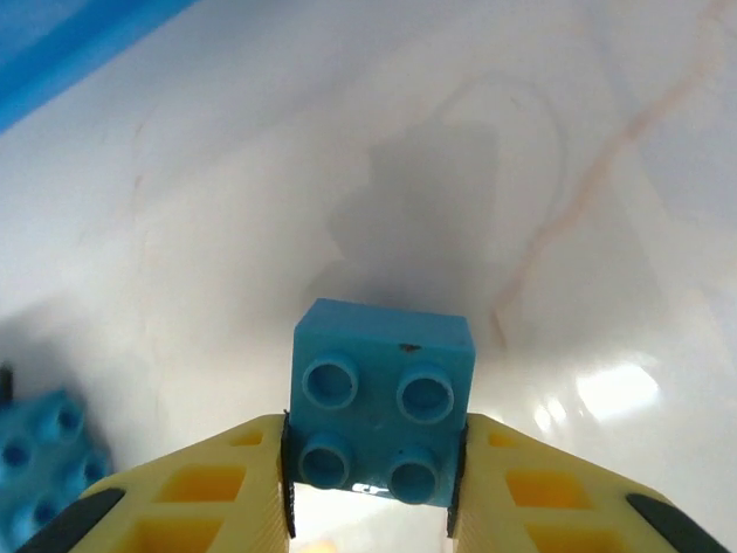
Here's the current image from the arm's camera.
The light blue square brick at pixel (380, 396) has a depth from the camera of 3 inches.
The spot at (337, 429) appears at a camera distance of 3 inches.
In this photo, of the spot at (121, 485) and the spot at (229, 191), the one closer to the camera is the spot at (121, 485).
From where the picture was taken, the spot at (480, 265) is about 4 inches away.
